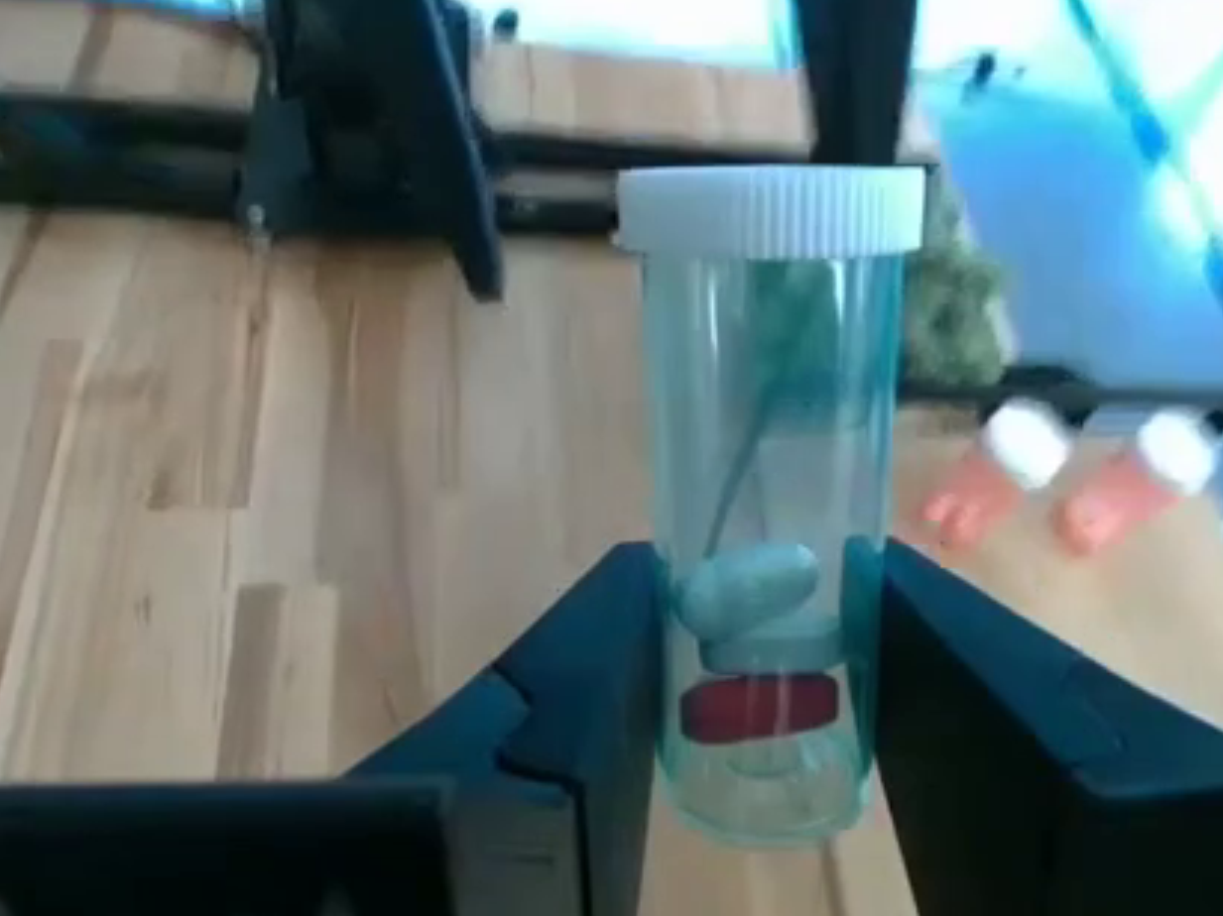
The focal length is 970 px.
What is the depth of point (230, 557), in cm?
44.6
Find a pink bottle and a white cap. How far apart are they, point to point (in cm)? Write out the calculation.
Pink bottle: pixel (1153, 474), depth ~ 32.8 cm
White cap: pixel (769, 209), depth ~ 7.9 cm
Difference in the image plane ~ 16.1 cm
Depth difference = 32.8 - 7.9 = 24.9 cm
Distance = sqrt(difference in the image plane**2 + depth difference**2) = sqrt(16.1**2 + 24.9**2) = 29.7 cm
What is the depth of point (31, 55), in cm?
58.2
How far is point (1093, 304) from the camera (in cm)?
195.6
